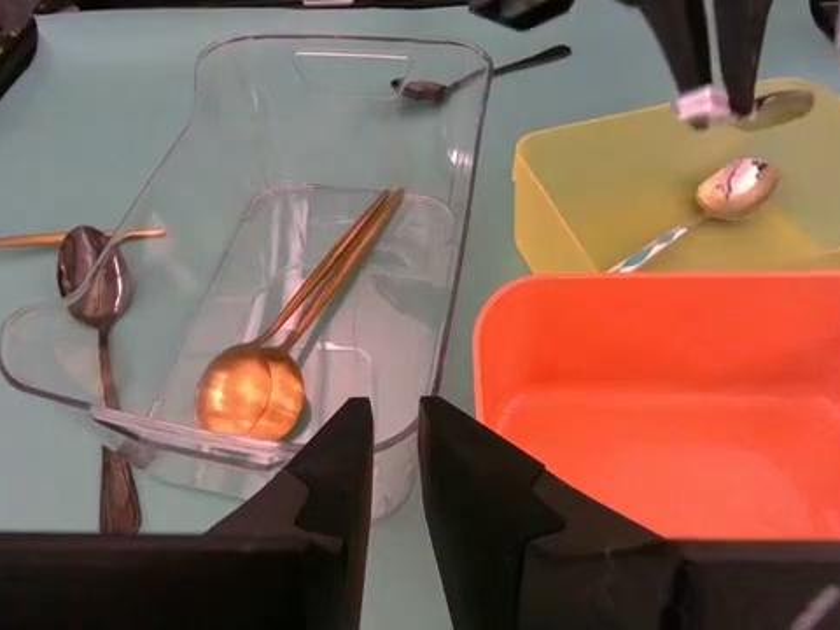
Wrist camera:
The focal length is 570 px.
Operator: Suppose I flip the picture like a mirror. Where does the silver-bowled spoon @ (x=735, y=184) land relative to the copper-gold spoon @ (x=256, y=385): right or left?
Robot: left
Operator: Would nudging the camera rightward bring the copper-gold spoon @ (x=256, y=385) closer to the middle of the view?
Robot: no
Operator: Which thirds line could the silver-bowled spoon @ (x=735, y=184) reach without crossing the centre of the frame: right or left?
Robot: right
